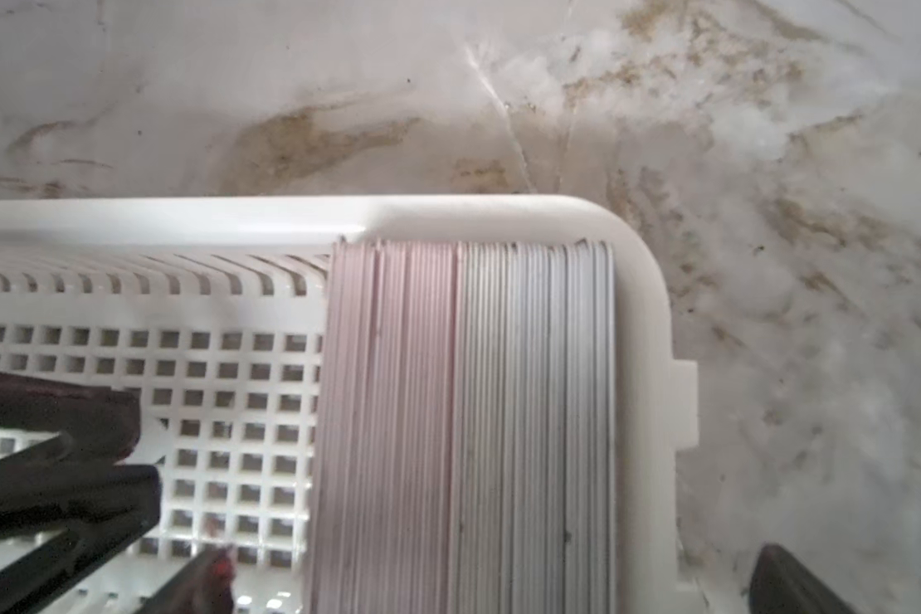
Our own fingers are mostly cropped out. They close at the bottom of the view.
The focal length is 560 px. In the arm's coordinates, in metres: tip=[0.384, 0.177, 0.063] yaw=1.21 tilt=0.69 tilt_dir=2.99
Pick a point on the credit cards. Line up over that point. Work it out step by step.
Credit cards: at (455, 457)
Spot straight below the gripper: (495, 581)
Error right in the picture: about -0.005 m
Error up in the picture: about 0.021 m
Picture right, in the arm's axes = (cos(yaw), sin(yaw)) = (cos(1.21), sin(1.21)) = (0.353, 0.936)
Picture up, in the arm's axes = (-sin(yaw), cos(yaw)) = (-0.936, 0.353)
Move = error right * picture right + error up * picture up = -0.005 * (0.353, 0.936) + 0.021 * (-0.936, 0.353) = (-0.021, 0.003) m
Target = tip + move = (0.384, 0.177) + (-0.021, 0.003) = (0.363, 0.180) m
Length of the move = sqrt((-0.021)^2 + 0.003^2) = 0.021 m
Lined up to begin with (within 0.02 m)? 0.021 >= 0.02, so no
